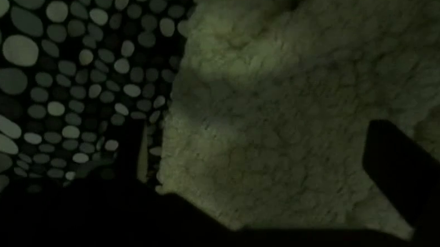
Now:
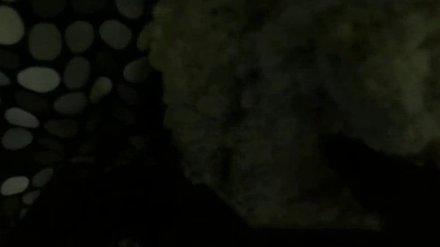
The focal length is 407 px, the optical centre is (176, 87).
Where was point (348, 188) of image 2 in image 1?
on the gripper
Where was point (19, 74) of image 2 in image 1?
[125, 86]
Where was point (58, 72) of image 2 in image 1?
[141, 88]
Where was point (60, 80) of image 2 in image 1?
[142, 92]
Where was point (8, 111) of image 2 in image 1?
[117, 103]
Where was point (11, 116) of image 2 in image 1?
[118, 106]
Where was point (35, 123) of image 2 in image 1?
[128, 112]
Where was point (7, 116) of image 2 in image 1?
[116, 105]
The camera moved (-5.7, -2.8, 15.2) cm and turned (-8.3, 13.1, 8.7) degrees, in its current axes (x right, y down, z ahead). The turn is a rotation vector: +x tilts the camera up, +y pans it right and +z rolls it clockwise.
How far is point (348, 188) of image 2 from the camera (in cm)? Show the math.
Same point in image 1: it moves with the camera, so can't triangulate
Estimated depth ≈ 13.4 cm
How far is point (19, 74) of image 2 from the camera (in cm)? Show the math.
Same point in image 1: (125, 86)
Lens distortion: small
With the camera's turn undone = (125, 86) rotated by (8.3, -13.1, -8.7) degrees = (21, 41)
Disparity in y = 41 - 74 = -33 px
Pixels from centre = 41 - 87 = -46 px
Depth = (focal length * move down - pixels from centre * move ahead) / disparity = (407 * (-2.8) - (-46) * 15.2) / (-33) = (-1139.6 - (-699.2)) / (-33) = -440.4 / (-33) = 13.3 cm
